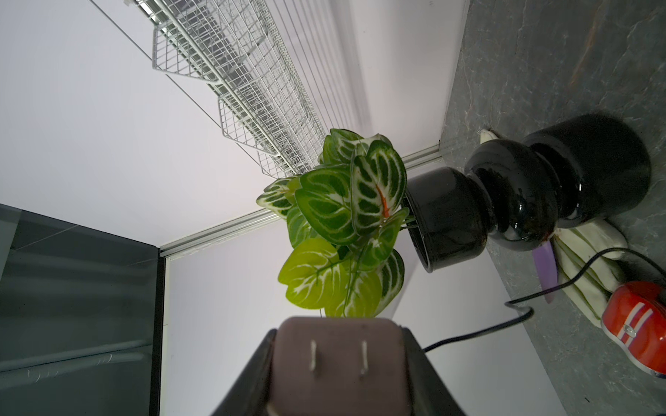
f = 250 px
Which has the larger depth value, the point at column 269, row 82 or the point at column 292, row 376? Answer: The point at column 269, row 82 is farther.
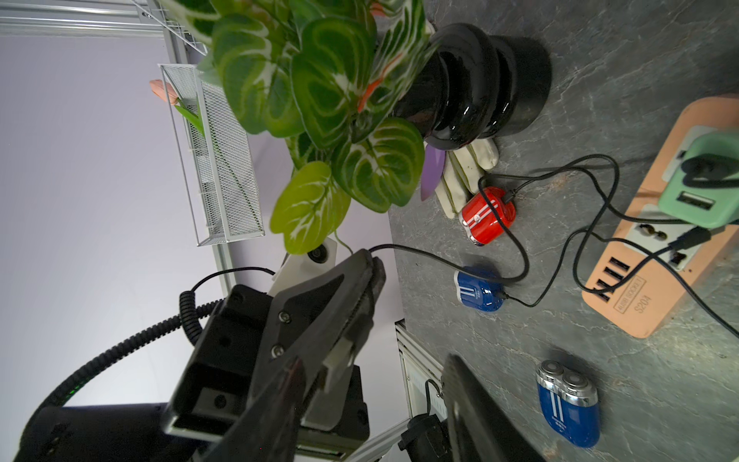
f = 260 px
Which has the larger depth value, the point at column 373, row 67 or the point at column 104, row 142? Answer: The point at column 104, row 142 is farther.
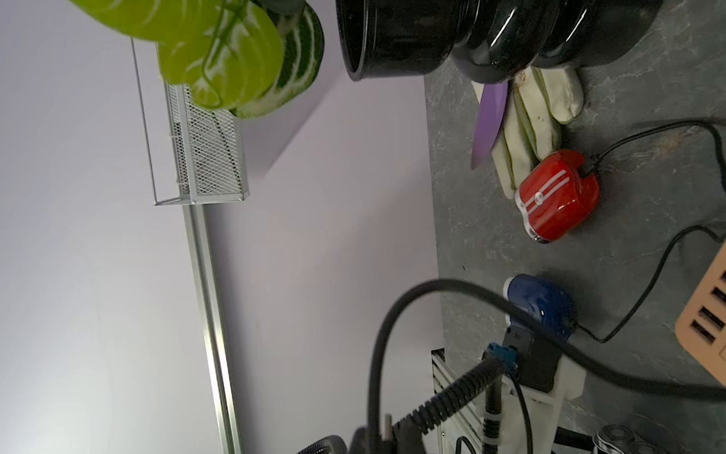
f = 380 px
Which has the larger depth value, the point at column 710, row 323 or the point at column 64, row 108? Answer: The point at column 64, row 108 is farther.
